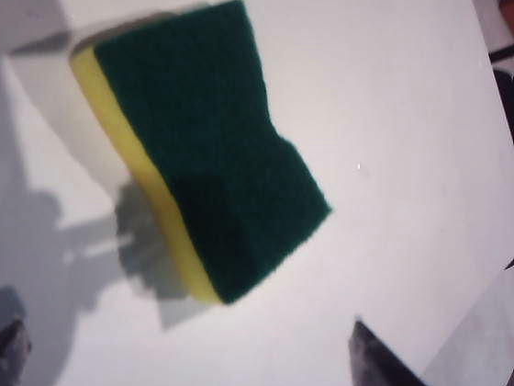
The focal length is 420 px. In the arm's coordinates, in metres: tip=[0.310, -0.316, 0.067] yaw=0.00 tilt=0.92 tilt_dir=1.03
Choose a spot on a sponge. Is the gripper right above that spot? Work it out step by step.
Sponge: pixel (174, 85)
Going straight down, the gripper lands at: (95, 310)
Gap right in the image ≈ 0.014 m
Gap up in the image ≈ 0.081 m
Image right, in the arm's axes = (cos(yaw), sin(yaw)) = (cos(0.00), sin(0.00)) = (1.000, 0.000)
Image up, in the arm's axes = (-sin(yaw), cos(yaw)) = (0.000, 1.000)
Move = gap right × image right + gap up × image up = 0.014 × (1.000, 0.000) + 0.081 × (0.000, 1.000) = (0.014, 0.081) m
New position = tip + move = (0.310, -0.316) + (0.014, 0.081) = (0.324, -0.235) m
Length of the move = √(0.014² + 0.081²) = 0.082 m
Lined up (within 0.02 m)? 0.082 ≥ 0.02, so no
